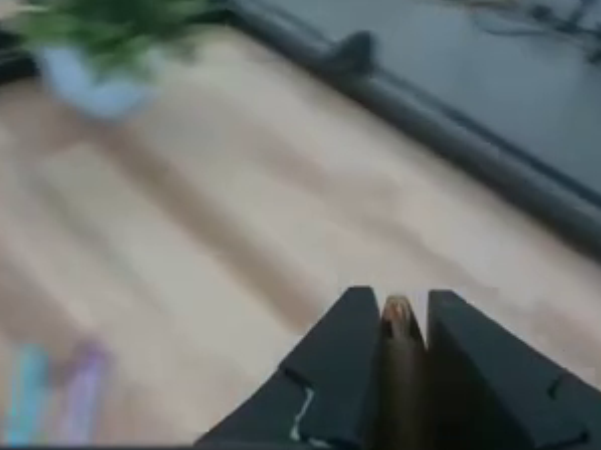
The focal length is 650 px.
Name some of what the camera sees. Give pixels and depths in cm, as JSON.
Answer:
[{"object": "thin brown pencil", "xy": [396, 326], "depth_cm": 9.9}]

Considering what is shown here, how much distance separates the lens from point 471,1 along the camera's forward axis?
119.70 inches

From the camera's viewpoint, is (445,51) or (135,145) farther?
(445,51)

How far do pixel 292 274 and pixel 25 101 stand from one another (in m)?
0.278

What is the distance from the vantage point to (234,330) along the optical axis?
0.400 metres

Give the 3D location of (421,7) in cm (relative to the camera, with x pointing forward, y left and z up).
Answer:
(291.1, -55.3, 99.6)

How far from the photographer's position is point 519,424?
0.063 metres

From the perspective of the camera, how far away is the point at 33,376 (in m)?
0.361

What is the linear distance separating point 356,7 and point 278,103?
239.8 centimetres

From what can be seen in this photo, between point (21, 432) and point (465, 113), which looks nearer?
point (21, 432)

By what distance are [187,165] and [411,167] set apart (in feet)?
0.602

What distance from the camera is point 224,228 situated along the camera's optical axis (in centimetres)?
46.4

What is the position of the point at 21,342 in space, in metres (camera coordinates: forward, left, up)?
(0.377, 0.156, -0.065)

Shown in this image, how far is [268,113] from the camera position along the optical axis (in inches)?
22.80

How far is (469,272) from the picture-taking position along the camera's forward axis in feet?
1.513

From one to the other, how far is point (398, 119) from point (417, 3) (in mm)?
2578

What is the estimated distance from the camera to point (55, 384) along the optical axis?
0.360 m
